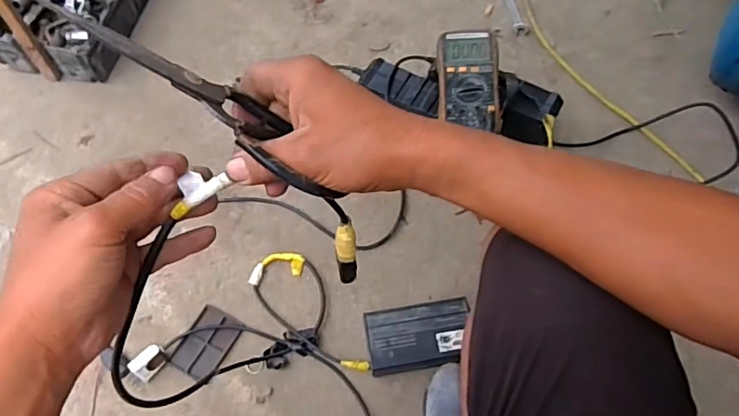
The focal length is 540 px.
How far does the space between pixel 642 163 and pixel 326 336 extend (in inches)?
21.11

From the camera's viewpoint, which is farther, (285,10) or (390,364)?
(285,10)

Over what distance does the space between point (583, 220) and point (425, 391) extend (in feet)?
1.56

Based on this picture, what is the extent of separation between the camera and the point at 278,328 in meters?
0.74

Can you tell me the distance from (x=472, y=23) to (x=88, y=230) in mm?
815

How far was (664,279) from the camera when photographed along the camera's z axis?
284mm

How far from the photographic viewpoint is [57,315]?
0.27 m

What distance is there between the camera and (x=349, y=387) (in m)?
0.71

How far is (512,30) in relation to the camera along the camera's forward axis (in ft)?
3.06

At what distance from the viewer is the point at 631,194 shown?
28.6 cm

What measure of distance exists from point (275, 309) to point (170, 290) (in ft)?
0.50

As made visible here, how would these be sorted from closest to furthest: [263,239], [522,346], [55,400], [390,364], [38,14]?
[55,400], [522,346], [390,364], [263,239], [38,14]

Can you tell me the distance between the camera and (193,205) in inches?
13.25

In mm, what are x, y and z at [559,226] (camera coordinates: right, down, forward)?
(107, 10, 300)

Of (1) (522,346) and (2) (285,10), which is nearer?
(1) (522,346)

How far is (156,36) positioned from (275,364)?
61.5 centimetres

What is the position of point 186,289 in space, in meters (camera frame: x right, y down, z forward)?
(-0.260, 0.117, 0.762)

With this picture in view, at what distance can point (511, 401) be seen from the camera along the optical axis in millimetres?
354

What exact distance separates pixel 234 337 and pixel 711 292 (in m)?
0.60

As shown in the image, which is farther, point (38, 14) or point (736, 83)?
point (38, 14)

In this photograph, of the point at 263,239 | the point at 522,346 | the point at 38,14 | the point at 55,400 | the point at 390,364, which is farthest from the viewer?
the point at 38,14

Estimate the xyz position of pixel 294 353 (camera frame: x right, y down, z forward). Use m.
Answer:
(-0.101, 0.197, 0.725)

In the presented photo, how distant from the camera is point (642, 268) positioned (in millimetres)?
287
